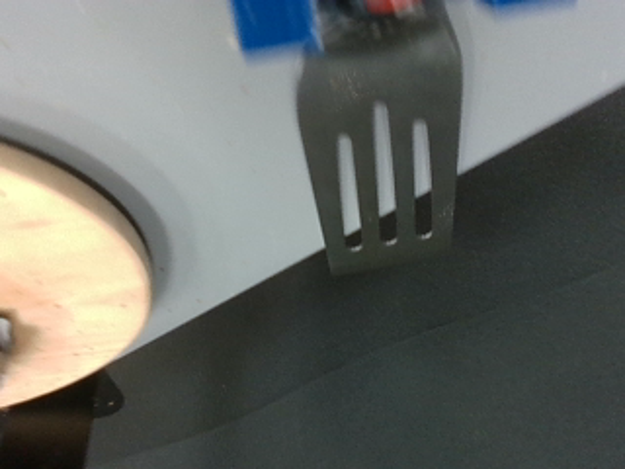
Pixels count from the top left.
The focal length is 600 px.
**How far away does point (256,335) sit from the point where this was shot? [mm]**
406 millimeters

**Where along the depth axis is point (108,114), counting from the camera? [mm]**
151 millimeters

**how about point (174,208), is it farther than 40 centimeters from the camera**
no

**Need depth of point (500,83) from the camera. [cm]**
15.7 centimeters

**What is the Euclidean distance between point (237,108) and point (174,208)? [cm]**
4.0 centimeters

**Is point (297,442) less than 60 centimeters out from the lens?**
yes

